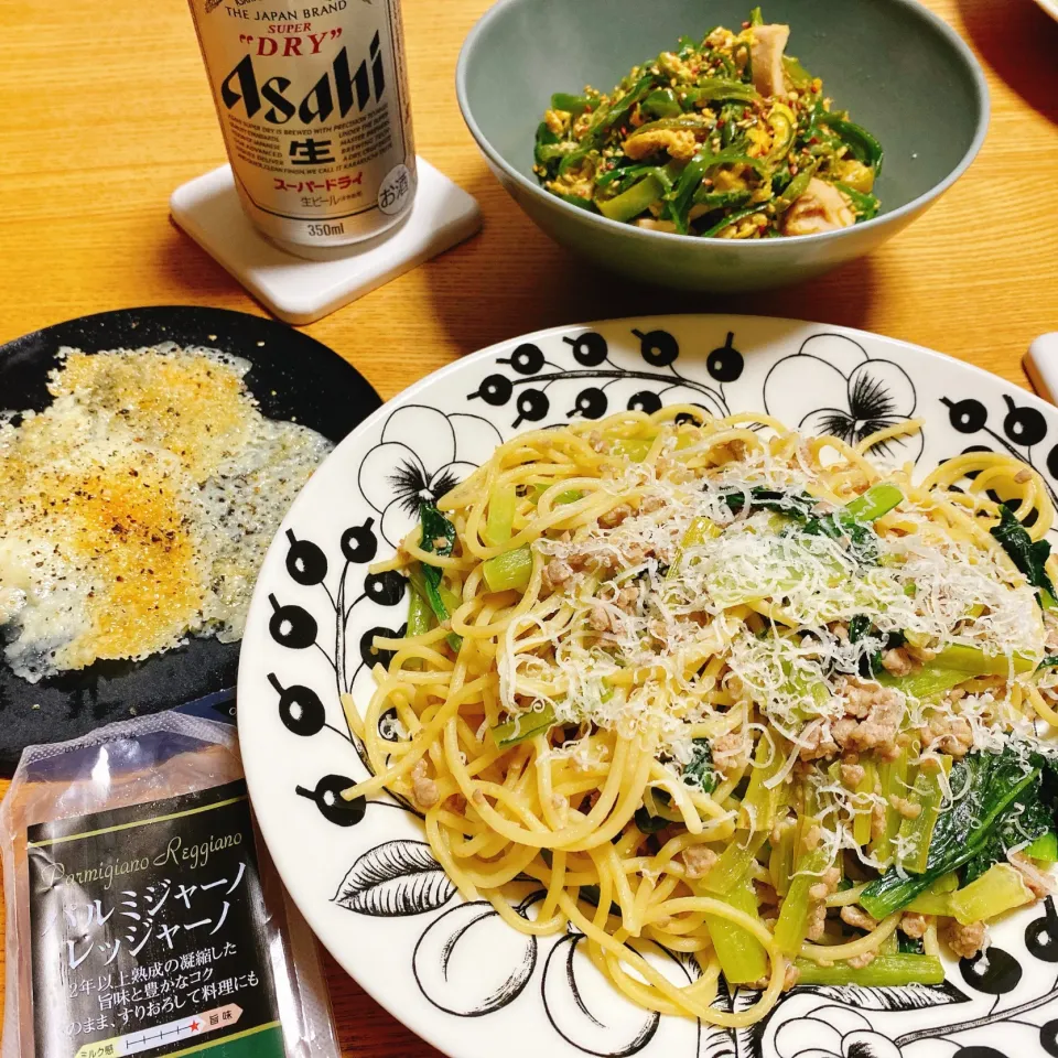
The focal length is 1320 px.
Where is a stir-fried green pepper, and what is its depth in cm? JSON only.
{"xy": [710, 147], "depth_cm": 42.2}
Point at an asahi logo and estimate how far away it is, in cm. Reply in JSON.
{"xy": [315, 97], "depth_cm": 41.6}
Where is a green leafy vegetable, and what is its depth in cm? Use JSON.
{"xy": [968, 822], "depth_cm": 33.3}
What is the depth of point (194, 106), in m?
0.544
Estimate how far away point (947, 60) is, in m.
0.447
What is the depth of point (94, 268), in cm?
47.9
